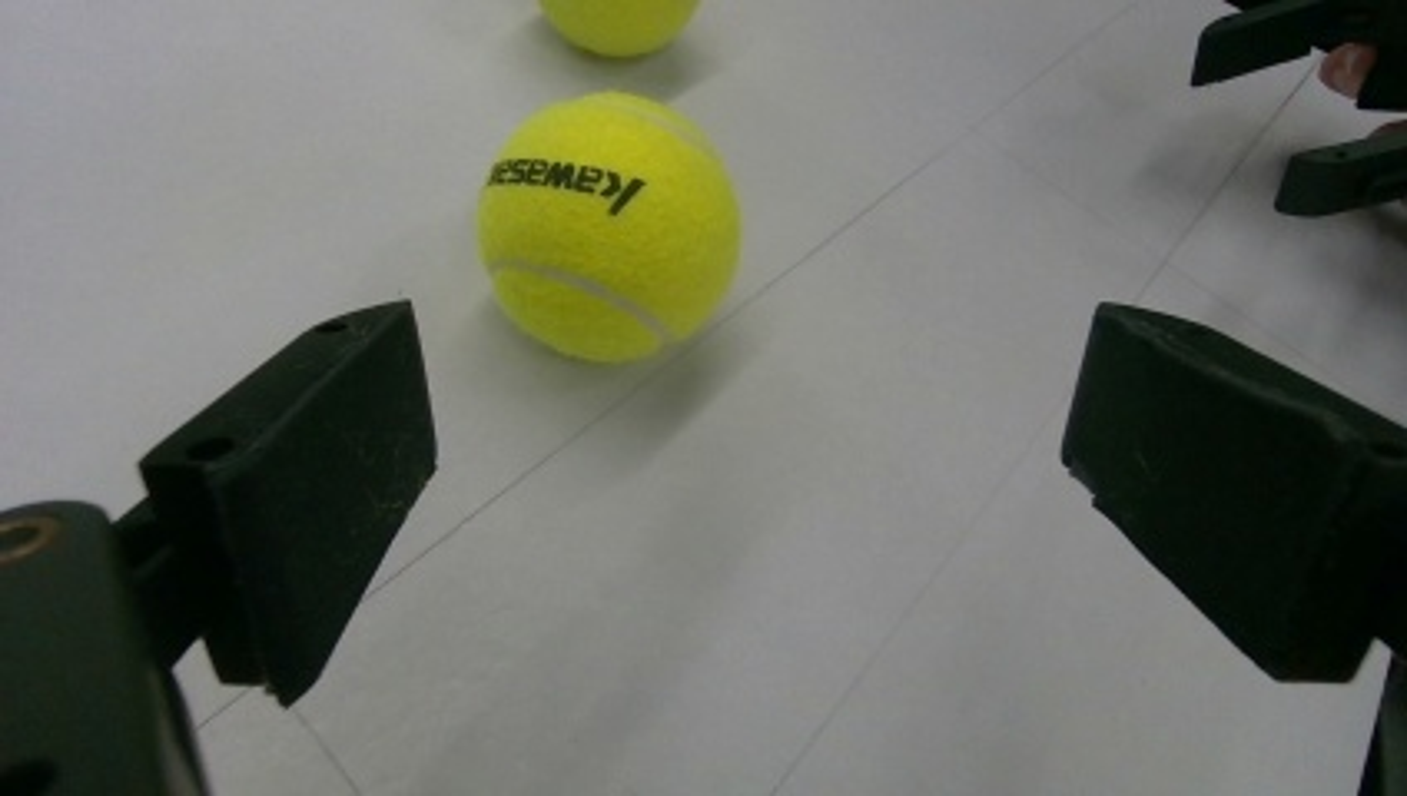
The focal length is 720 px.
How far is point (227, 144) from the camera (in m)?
0.22
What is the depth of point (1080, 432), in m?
0.09
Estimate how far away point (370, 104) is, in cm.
24.1
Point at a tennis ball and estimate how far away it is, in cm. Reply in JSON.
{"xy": [608, 203], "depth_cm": 15.4}
